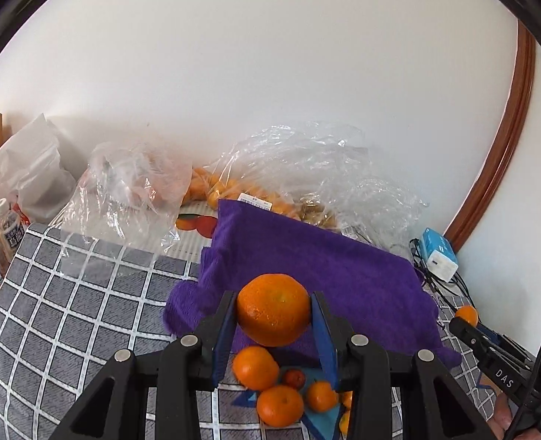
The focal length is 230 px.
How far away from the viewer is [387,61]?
0.333m

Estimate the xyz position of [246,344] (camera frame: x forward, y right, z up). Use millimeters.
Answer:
(178, -21, -109)

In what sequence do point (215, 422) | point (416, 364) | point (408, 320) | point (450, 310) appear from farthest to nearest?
point (450, 310) → point (408, 320) → point (215, 422) → point (416, 364)

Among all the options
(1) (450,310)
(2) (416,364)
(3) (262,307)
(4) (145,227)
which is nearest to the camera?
(2) (416,364)

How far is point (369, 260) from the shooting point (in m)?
0.366

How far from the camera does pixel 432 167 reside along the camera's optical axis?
46.2 cm

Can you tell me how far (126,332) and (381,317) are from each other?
1.058 ft

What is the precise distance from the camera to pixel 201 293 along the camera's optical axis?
0.191m

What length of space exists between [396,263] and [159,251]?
385 mm

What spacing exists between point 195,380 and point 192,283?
14.4 centimetres

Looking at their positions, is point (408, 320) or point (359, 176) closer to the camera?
point (408, 320)

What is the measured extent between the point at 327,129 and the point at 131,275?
346 mm

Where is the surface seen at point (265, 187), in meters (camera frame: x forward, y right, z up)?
(0.396, -0.009, 0.057)

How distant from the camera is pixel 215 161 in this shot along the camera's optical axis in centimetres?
38.0

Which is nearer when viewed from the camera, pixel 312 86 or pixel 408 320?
pixel 408 320

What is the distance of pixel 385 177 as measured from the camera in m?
0.458

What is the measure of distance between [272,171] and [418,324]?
0.361 metres

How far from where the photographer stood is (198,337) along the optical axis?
7.3 centimetres

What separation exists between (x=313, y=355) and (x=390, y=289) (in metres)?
0.229

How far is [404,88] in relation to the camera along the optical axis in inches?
14.32

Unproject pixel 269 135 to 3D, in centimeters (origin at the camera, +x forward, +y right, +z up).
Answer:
(36.7, -0.1, 14.2)

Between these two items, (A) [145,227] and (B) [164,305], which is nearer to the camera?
(B) [164,305]

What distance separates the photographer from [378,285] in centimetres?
33.9
